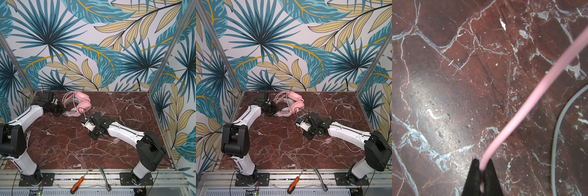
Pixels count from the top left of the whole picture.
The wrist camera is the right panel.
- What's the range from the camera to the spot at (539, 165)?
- approximately 6.7 in
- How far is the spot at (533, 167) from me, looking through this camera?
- approximately 6.7 in
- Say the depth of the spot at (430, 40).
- approximately 6.7 in
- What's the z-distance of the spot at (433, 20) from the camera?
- approximately 6.7 in
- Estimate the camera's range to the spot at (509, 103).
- approximately 6.7 in
